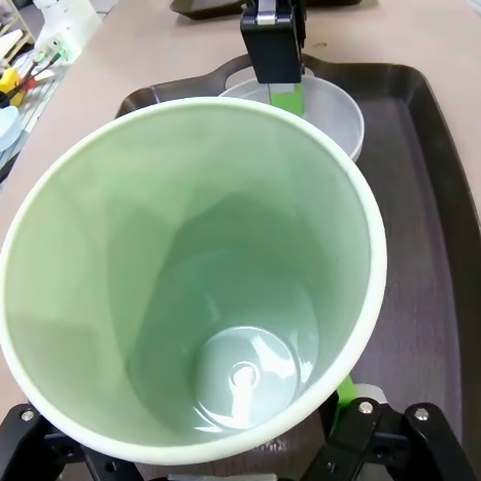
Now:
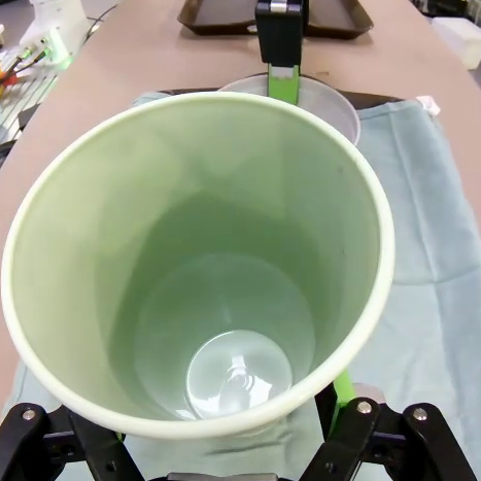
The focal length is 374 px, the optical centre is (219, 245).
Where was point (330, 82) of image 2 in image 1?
[329, 56]
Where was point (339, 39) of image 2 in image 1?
[341, 6]
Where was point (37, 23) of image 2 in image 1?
[47, 26]
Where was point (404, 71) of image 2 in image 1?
[413, 32]
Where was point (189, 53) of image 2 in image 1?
[183, 40]
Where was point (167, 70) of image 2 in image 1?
[160, 62]
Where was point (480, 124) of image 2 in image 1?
out of view
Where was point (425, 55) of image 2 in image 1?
[439, 12]
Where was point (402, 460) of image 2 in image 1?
on the gripper
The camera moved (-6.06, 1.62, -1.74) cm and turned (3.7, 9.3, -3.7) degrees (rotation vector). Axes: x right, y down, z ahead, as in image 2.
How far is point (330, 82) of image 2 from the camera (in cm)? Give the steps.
In image 1: (329, 56)
Lens distortion: too large to triangulate
Depth by eye ≈ 39.8 cm
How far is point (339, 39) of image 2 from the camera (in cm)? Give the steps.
In image 1: (341, 6)
Lens distortion: too large to triangulate
Depth by eye ≈ 46.4 cm
